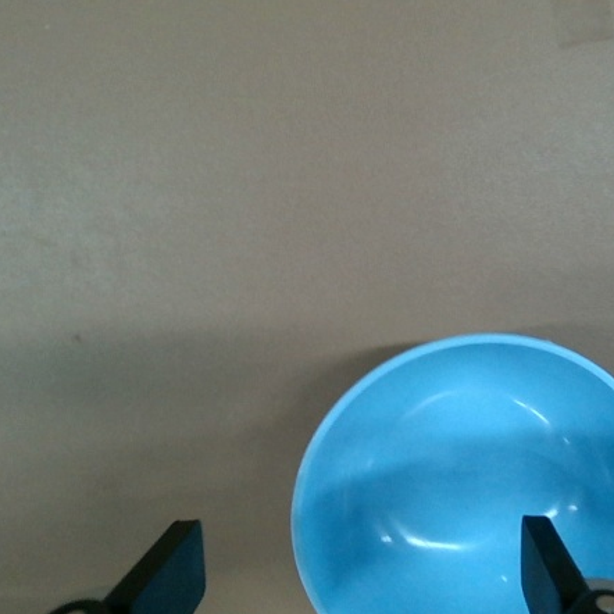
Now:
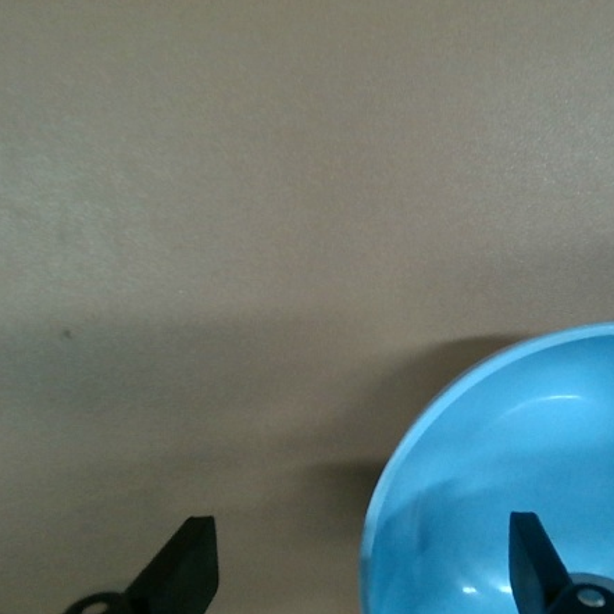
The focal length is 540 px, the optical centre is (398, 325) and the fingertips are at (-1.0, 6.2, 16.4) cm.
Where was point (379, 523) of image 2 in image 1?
[307, 498]
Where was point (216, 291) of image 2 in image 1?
[195, 304]
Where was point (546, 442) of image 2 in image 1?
[450, 427]
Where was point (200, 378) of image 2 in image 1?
[183, 374]
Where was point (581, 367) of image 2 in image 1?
[472, 366]
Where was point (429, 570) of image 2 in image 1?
[362, 532]
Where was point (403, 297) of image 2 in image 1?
[344, 311]
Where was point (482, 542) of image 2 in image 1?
[405, 510]
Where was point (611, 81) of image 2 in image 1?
[511, 140]
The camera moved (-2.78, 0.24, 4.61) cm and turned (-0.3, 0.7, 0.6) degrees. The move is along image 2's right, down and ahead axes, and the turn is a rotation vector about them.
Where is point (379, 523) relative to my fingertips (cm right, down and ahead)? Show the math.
Match in image 1: (307, 498)
Lens distortion: small
With the camera's turn undone = (307, 498) rotated by (0.3, -0.7, -0.6) degrees = (302, 496)
Shift in x = 302 - 379 = -77 px
Pixels from centre = 302 - 398 = -96 px
Depth = (focal length * move right - pixels from centre * move ahead) / shift = (540 * (-2.78) - (-96) * 4.61) / (-77) = (-1501.2 - (-442.56)) / (-77) = -1058.64 / (-77) = 13.7 cm
Right of the camera = (x - centre x) * depth / focal length = (379 - 398) * 13.7 / 540 = -0.5 cm
Down from the camera = (y - centre y) * depth / focal length = (523 - 325) * 13.7 / 540 = 5.0 cm
Offset = (right, down, depth) - fingertips = (-0.5, 5.0, 13.7) - (-1.0, 6.2, 16.4) = (0.5, -1.2, -2.7) cm
Between the fingers? maybe
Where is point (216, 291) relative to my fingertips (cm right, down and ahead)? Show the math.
Match in image 1: (195, 304)
Lens distortion: small
With the camera's turn undone = (195, 304) rotated by (0.3, -0.7, -0.6) degrees = (187, 303)
Shift in x = 187 - 216 = -29 px
Pixels from centre = 187 - 398 = -211 px
Depth = (focal length * move right - pixels from centre * move ahead) / shift = (540 * (-2.78) - (-211) * 4.61) / (-29) = (-1501.2 - (-972.71)) / (-29) = -528.49 / (-29) = 18.2 cm
Right of the camera = (x - centre x) * depth / focal length = (216 - 398) * 18.2 / 540 = -6.1 cm
Down from the camera = (y - centre y) * depth / focal length = (291 - 325) * 18.2 / 540 = -1.1 cm
Offset = (right, down, depth) - fingertips = (-6.1, -1.1, 18.2) - (-1.0, 6.2, 16.4) = (-5.1, -7.3, 1.8) cm
Between the fingers? no
